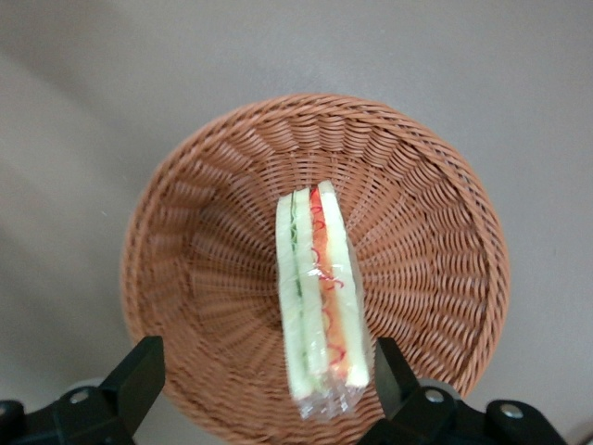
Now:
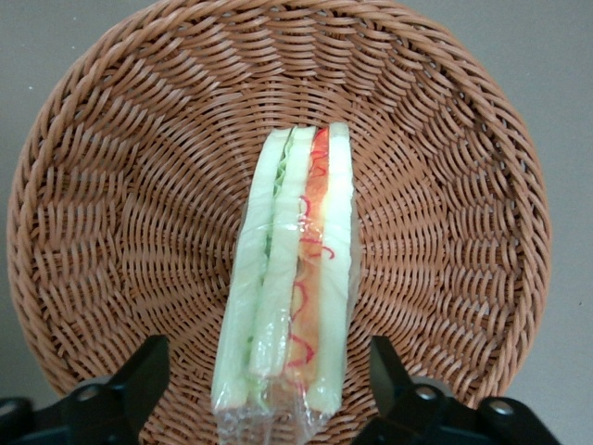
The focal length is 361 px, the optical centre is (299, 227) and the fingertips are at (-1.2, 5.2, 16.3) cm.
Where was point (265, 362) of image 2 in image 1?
[316, 366]
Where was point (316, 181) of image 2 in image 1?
[319, 233]
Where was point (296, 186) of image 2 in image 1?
[307, 241]
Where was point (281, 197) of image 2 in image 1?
[298, 253]
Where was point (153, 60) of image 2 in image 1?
[209, 159]
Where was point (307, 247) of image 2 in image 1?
[324, 283]
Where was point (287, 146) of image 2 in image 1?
[293, 210]
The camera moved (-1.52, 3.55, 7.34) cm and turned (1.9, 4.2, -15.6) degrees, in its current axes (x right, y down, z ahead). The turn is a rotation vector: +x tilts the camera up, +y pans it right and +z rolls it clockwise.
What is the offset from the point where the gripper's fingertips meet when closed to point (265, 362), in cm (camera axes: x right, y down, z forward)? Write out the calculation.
In image 1: (316, 366)
Lens distortion: small
With the camera's turn undone = (316, 366) rotated by (-1.9, -4.2, 15.6) degrees = (250, 376)
Parallax in x = 250 − 265 = -15 px
Pixels from centre = 250 − 299 = -49 px
Depth = (focal length × move right − pixels from centre × move ahead) / parallax = (361 × (-1.52) − (-49) × 7.34) / (-15) = (-548.72 − (-359.66)) / (-15) = -189.06 / (-15) = 12.6 cm
Right of the camera = (x − centre x) × depth / focal length = (265 − 299) × 12.6 / 361 = -1.2 cm
Down from the camera = (y − centre y) × depth / focal length = (362 − 227) × 12.6 / 361 = 4.7 cm
Offset = (right, down, depth) − fingertips = (-1.2, 4.7, 12.6) − (-1.2, 5.2, 16.3) = (0.0, -0.5, -3.7) cm
Between the fingers? maybe
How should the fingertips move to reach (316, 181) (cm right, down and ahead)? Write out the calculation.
In image 1: (319, 233)
Lens distortion: small
With the camera's turn undone = (319, 233) rotated by (-1.9, -4.2, 15.6) degrees = (289, 246)
Parallax in y = 246 − 181 = 65 px
Pixels from centre = 246 − 227 = 19 px
Depth = (focal length × move down − pixels from centre × move ahead) / parallax = (361 × 3.55 − 19 × 7.34) / 65 = (1281.55 − 139.46) / 65 = 1142.09 / 65 = 17.6 cm
Right of the camera = (x − centre x) × depth / focal length = (316 − 299) × 17.6 / 361 = 0.8 cm
Down from the camera = (y − centre y) × depth / focal length = (181 − 227) × 17.6 / 361 = -2.2 cm
Offset = (right, down, depth) − fingertips = (0.8, -2.2, 17.6) − (-1.2, 5.2, 16.3) = (2.0, -7.4, 1.3) cm
Between the fingers? no
